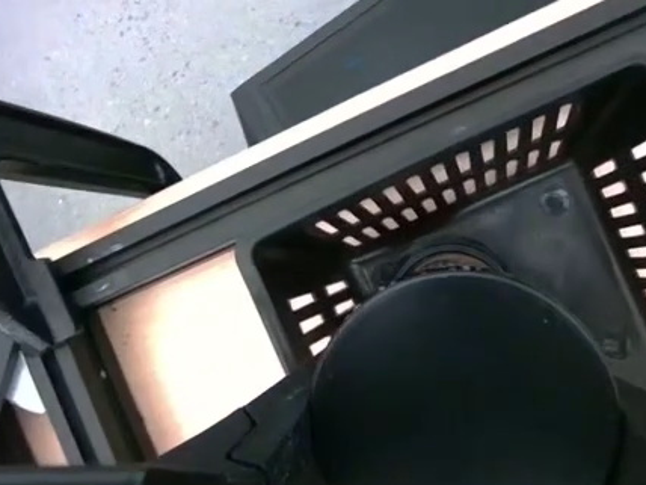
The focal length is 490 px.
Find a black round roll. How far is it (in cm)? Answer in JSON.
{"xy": [464, 399], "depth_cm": 7.2}
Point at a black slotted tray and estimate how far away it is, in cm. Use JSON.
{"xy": [615, 213], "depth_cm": 15.1}
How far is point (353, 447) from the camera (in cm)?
7.5
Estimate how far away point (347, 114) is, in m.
0.160
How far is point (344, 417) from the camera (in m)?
0.075
